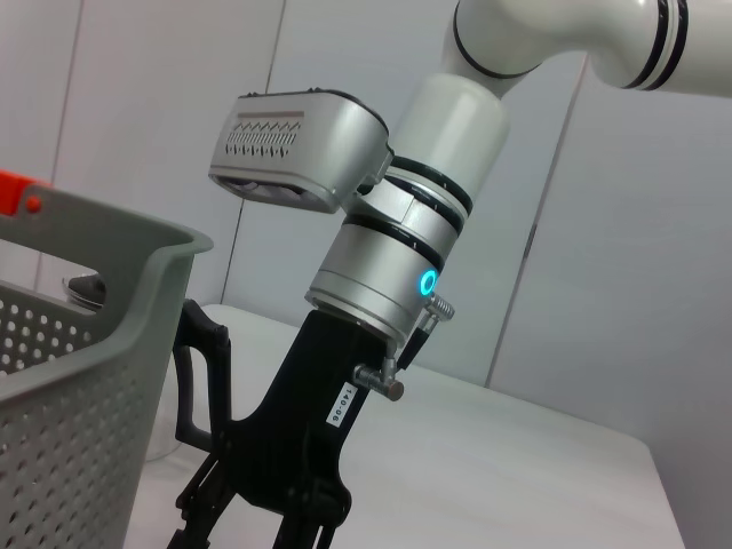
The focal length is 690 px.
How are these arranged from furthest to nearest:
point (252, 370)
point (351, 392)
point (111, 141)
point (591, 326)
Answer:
point (591, 326) → point (252, 370) → point (111, 141) → point (351, 392)

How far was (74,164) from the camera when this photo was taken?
62.3 cm

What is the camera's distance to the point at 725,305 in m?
0.829

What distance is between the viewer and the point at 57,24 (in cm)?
56.3

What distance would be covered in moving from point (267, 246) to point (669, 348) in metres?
0.537

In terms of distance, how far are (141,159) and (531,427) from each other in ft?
1.705

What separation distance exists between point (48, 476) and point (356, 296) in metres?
0.155

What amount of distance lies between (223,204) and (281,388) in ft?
2.015

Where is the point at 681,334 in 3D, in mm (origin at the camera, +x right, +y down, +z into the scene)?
(387, 66, 844)

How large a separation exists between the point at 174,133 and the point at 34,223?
390 mm

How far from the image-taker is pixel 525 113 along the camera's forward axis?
0.870 meters

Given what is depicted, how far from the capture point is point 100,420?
0.973ft

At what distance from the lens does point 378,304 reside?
34.4cm

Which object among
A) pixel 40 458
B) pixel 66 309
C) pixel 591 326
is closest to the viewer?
pixel 40 458

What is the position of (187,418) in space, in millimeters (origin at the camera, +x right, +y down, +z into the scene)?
(-127, 102, 516)

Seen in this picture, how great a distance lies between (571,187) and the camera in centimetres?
86.3

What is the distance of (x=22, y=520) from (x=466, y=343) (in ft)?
2.323

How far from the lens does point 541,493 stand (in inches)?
24.96

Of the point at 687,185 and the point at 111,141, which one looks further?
the point at 687,185

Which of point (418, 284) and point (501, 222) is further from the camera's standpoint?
point (501, 222)

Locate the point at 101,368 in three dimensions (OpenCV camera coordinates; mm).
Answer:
(-103, 36, 280)

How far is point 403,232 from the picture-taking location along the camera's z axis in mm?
352

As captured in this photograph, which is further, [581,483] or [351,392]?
[581,483]
